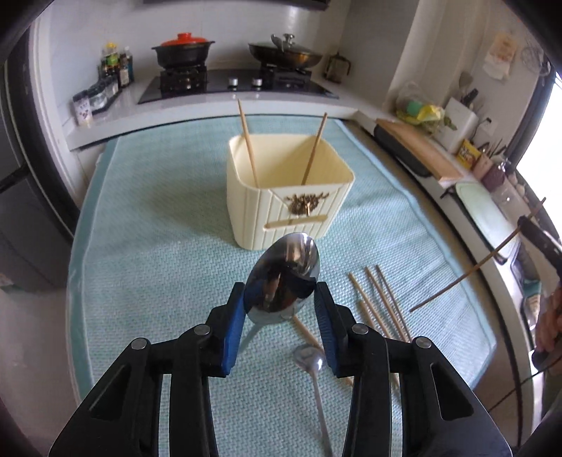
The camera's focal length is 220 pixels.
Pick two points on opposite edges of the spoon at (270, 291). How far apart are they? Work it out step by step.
Real size ≈ 3.5 cm
Edge pixels: (248, 275), (297, 311)
Size in pixels = √((297 − 248)² + (311 − 275)²) = 61 px
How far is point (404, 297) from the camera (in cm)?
32.7
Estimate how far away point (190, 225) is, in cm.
34.3
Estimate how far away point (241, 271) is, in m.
0.31
